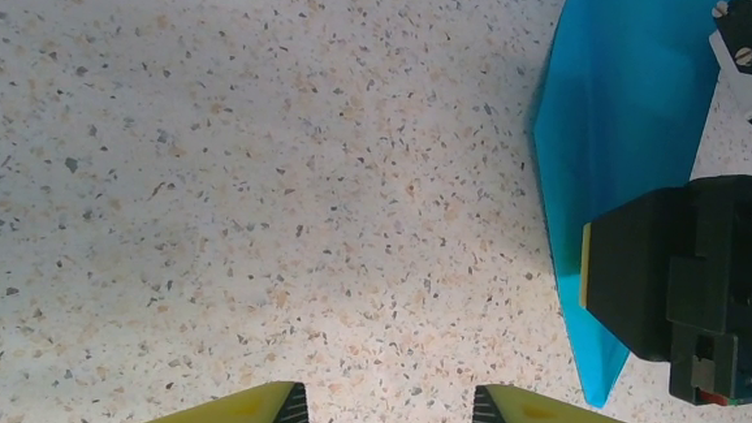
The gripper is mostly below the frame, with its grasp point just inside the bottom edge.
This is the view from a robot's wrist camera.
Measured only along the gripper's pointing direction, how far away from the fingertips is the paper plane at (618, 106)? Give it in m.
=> 0.160
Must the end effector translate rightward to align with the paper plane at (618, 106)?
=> Yes
